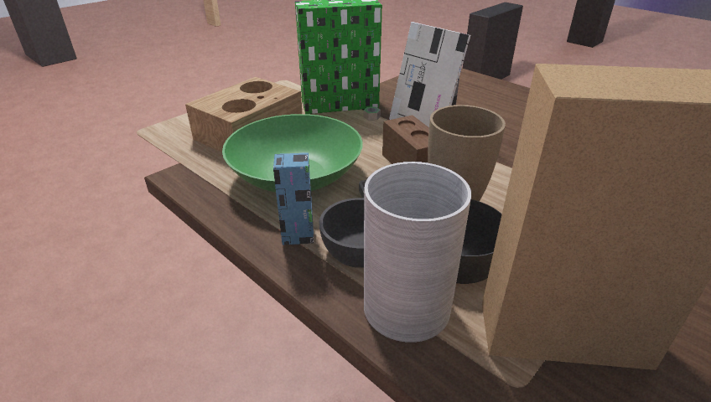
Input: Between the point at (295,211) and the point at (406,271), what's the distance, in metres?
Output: about 0.178 metres
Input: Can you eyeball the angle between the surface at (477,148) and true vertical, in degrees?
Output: about 1°
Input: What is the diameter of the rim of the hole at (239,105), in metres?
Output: about 0.051 metres
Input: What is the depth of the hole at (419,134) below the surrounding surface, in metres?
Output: about 0.005 metres
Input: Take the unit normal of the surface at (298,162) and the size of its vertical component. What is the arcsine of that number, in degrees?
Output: about 88°
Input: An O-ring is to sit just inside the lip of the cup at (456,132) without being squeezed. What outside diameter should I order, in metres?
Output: about 0.078 metres
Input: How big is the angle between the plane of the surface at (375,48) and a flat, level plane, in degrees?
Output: about 90°
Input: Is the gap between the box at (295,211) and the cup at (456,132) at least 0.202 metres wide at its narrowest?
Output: nope
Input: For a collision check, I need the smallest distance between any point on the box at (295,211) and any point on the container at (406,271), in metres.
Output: about 0.095 metres
